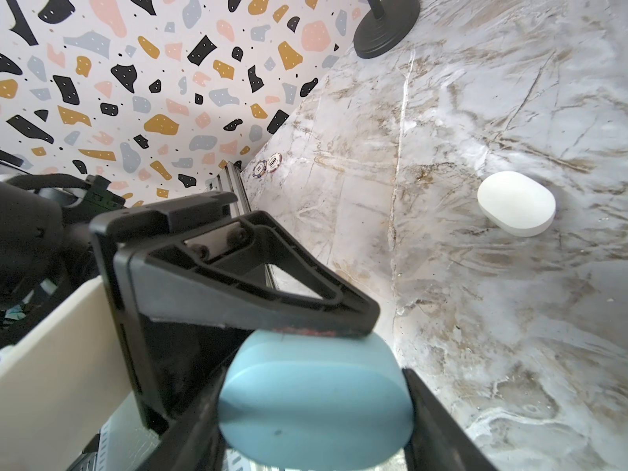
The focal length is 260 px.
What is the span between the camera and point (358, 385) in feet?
0.24

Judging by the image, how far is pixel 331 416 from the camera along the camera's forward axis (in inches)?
2.94

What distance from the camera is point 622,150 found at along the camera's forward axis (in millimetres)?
211

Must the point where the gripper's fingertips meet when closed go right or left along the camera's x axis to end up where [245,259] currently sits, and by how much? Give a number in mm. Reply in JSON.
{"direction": "left", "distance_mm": 31}

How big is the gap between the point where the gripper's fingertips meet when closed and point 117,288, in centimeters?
8.1

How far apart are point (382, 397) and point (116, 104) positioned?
63.4 centimetres

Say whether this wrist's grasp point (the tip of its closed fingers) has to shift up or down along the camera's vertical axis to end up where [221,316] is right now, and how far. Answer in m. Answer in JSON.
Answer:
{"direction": "up", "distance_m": 0.026}

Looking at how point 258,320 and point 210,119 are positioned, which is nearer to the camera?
point 258,320

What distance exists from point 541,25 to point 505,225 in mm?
235

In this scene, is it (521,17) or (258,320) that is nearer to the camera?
(258,320)

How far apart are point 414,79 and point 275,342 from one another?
1.332 feet

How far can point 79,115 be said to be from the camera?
0.48m

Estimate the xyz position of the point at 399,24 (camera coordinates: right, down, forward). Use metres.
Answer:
(0.135, -0.310, 0.413)

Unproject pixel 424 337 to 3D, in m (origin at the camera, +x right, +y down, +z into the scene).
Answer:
(0.105, 0.090, 0.251)

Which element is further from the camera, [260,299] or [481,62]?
[481,62]

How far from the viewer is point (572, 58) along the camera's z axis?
0.845ft

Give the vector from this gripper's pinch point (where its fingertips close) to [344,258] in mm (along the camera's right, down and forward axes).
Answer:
(37, -22, 244)

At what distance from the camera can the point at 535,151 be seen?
0.816ft

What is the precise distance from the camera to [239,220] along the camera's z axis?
12.1 centimetres

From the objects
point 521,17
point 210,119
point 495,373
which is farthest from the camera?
point 210,119

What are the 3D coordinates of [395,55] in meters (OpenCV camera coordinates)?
(0.128, -0.266, 0.415)

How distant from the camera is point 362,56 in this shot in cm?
45.8

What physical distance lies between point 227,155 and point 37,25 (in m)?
0.34

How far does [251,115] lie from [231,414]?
60.7 cm

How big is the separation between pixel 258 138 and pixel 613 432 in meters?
0.65

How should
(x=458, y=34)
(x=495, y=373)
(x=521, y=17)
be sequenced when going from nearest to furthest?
(x=495, y=373) < (x=521, y=17) < (x=458, y=34)

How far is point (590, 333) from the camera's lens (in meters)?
0.19
